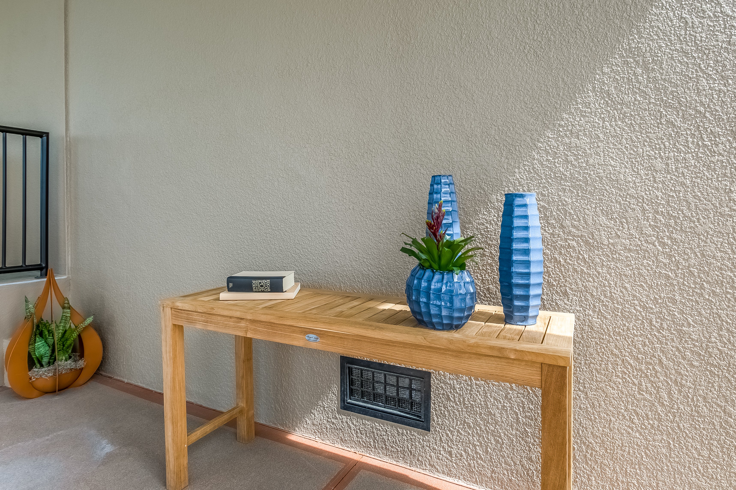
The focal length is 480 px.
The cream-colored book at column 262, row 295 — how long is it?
Approx. 0.8 ft

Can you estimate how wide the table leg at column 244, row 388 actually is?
Approx. 0.2 ft

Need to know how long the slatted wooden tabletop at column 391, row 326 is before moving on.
Approx. 3.6 ft

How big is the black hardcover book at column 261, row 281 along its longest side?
Approx. 0.7 ft

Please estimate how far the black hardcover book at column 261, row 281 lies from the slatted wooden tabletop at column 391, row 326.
Approx. 1.7 ft

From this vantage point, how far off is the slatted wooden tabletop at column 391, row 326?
Approx. 4.0 ft

